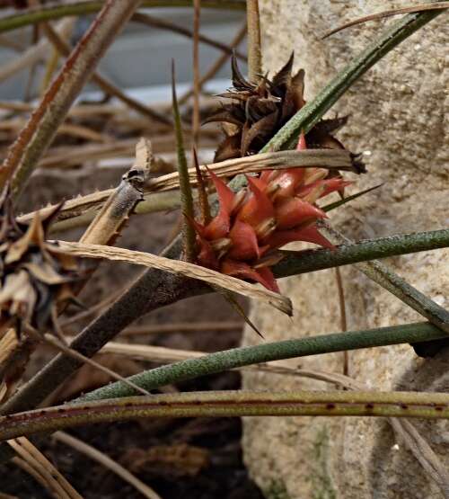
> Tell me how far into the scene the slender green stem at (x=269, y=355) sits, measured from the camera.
50.4 cm
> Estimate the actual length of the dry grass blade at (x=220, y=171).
13.3 cm
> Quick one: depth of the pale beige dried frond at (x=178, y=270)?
48.1 cm
